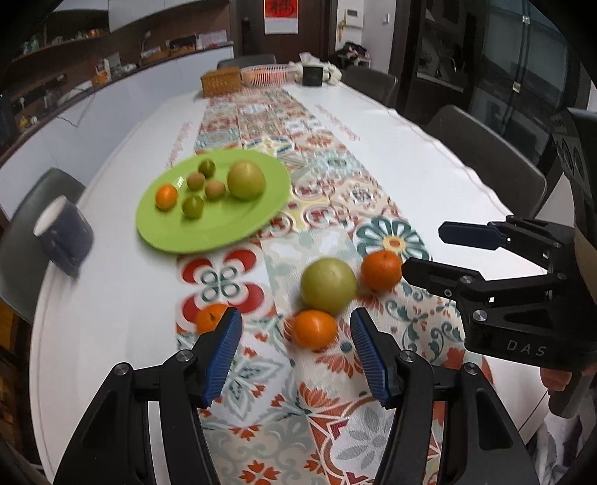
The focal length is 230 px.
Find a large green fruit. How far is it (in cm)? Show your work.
Location: (328, 283)
Edges: (302, 276), (356, 293)
Apparent size = √((356 − 302)² + (293 − 276)²) = 57 px
Actual size ≈ 4.7 cm
Depth = focal length × actual size ÷ apparent size = 230 × 4.7 ÷ 57 = 19.0 cm
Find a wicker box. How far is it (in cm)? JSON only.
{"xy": [222, 81], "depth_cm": 67.0}
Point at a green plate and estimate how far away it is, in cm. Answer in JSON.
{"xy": [228, 219], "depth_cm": 26.5}
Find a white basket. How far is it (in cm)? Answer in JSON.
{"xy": [268, 74], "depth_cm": 71.1}
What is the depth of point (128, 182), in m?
0.345
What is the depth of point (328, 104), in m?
0.586
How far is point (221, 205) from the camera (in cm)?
28.1
